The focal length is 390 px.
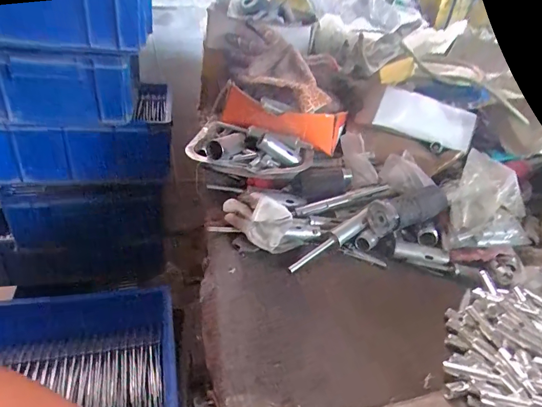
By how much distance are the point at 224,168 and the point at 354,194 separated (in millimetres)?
192

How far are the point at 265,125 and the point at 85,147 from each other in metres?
0.49

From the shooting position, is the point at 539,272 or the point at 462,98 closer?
the point at 539,272

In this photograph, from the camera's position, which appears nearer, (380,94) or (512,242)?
(512,242)

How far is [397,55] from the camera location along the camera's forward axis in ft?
1.99

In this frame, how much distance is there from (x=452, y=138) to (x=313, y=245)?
0.33 meters

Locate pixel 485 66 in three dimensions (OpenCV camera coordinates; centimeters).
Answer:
(42.7, -27.1, 77.1)

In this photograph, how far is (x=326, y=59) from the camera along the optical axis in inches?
27.11

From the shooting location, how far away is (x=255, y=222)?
465 millimetres

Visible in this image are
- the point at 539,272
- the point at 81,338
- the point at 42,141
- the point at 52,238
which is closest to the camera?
the point at 539,272

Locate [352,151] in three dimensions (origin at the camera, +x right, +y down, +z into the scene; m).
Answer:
(0.131, -0.083, 0.627)

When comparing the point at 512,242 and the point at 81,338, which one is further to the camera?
the point at 81,338

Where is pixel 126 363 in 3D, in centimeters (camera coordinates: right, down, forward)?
(-25.4, 28.1, 68.1)

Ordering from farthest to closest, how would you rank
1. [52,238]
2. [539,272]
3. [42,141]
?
1. [52,238]
2. [42,141]
3. [539,272]

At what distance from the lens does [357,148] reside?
62.5cm

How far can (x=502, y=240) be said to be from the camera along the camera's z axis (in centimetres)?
49.8

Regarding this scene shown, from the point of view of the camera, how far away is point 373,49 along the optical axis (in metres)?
0.63

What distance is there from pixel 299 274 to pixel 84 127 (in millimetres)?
615

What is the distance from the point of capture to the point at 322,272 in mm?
463

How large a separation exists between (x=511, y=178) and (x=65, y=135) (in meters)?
0.83

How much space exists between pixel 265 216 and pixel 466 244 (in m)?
0.26

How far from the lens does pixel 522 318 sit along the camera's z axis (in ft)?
1.21

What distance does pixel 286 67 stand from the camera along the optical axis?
25.04 inches
